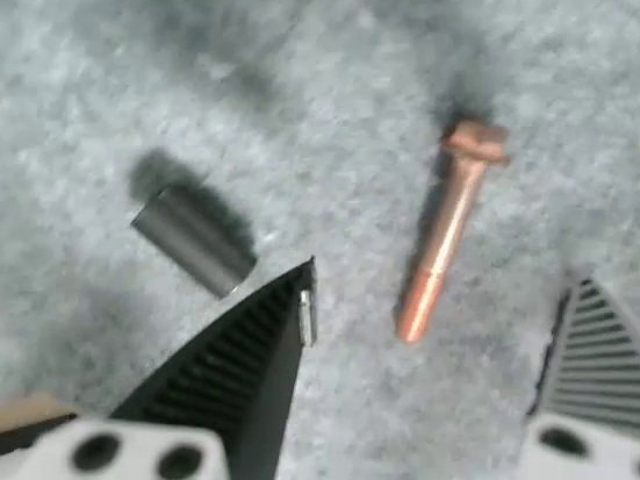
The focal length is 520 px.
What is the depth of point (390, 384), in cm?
18.0
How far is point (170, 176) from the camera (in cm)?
15.2
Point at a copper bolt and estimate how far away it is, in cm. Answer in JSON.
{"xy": [451, 227], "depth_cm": 15.3}
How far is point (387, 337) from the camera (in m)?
0.174
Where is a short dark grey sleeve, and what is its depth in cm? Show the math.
Pixel: (192, 240)
Opposite edges: (151, 200), (245, 278)
Apparent size = sqrt((245 - 151)**2 + (278 - 200)**2) = 122 px
Actual size ~ 3.3 cm
Depth = focal length * actual size / apparent size = 520 * 3.3 / 122 = 14.1 cm
